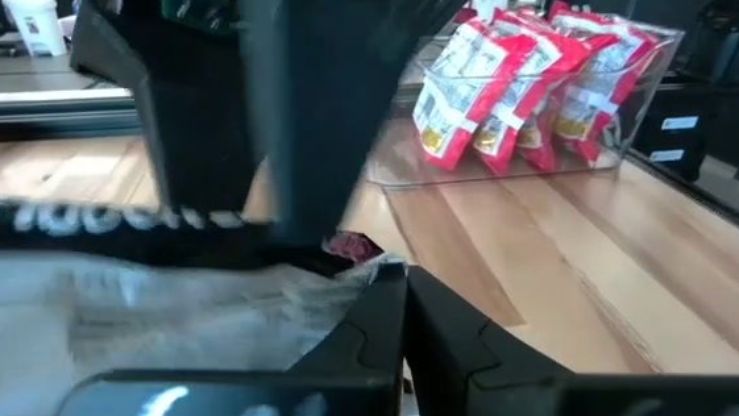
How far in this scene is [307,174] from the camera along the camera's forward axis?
73 mm

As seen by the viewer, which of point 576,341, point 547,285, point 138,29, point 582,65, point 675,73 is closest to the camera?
point 138,29

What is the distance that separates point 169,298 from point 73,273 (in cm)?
1.8

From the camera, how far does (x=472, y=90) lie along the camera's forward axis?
0.314 metres

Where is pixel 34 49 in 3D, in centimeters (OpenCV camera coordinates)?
(-347.7, -164.9, 439.8)

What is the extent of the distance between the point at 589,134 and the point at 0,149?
53.4 cm

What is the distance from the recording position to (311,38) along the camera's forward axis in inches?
2.75

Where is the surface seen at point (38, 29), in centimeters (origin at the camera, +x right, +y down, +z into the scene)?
(-338.0, -182.4, 433.0)

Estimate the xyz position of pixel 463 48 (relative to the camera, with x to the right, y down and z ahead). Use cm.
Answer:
(7.9, -13.5, 36.1)

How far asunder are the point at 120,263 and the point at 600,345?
20.1cm

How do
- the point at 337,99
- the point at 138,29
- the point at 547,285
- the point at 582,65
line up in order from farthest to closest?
1. the point at 582,65
2. the point at 547,285
3. the point at 138,29
4. the point at 337,99

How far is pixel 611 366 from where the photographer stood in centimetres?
18.7

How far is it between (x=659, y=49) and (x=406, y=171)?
21.4 cm

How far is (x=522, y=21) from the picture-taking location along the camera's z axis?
13.71 inches

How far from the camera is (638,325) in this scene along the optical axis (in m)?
0.208

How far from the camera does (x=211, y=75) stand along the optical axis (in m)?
0.129

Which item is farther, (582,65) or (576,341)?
(582,65)

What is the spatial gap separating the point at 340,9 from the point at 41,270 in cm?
7.4

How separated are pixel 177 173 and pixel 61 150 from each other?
0.374 m

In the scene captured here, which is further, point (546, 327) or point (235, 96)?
point (546, 327)

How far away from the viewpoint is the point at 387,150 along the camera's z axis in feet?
1.087

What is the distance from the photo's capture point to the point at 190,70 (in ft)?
0.408

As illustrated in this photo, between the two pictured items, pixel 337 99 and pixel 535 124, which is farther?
pixel 535 124
